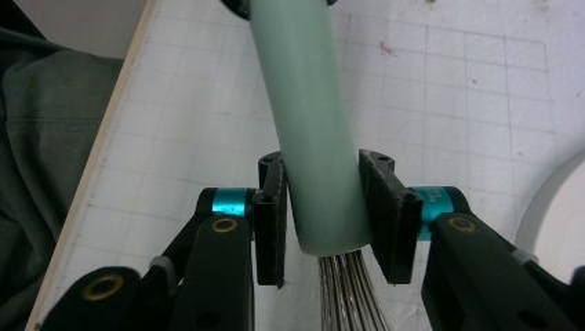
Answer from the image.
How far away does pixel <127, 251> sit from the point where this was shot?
14.3 cm
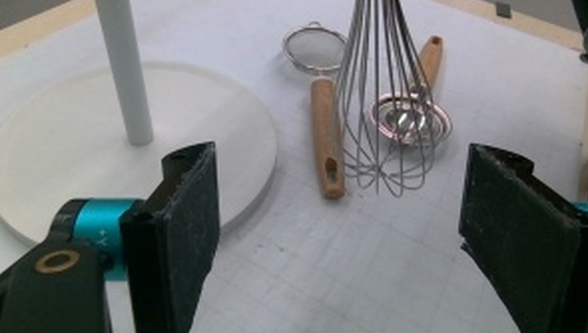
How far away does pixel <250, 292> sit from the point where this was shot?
26.7 cm
